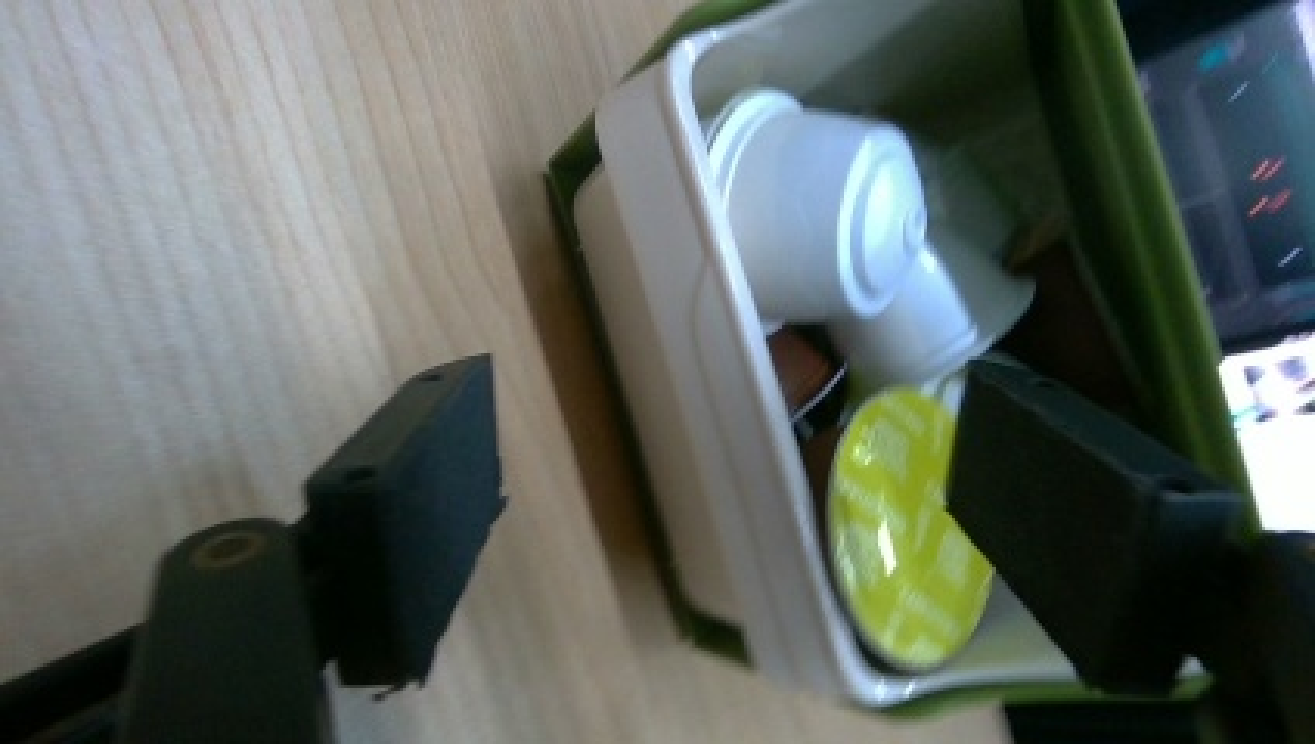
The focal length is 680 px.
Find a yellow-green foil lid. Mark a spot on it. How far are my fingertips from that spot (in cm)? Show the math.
Where the fingertips would meet: pixel (709, 410), depth ≈ 11.2 cm
Yellow-green foil lid: pixel (904, 528), depth ≈ 12.9 cm
Ahead = object depth − fingertip depth = 12.9 − 11.2 = 1.7 cm
Right of the fingertips ≈ 3.9 cm
Down from the fingertips ≈ 2.4 cm
Straight-line distance = √(ahead² + right² + down²) = √(1.7² + 3.9² + 2.4²) = 4.9 cm
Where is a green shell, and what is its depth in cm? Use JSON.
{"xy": [1121, 234], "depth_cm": 12.7}
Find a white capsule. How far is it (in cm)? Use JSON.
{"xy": [823, 218], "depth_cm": 12.5}
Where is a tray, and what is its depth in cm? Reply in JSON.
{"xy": [662, 311], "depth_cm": 13.1}
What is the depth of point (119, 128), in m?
0.101
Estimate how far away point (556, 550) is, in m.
0.156
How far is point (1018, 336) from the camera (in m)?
0.159
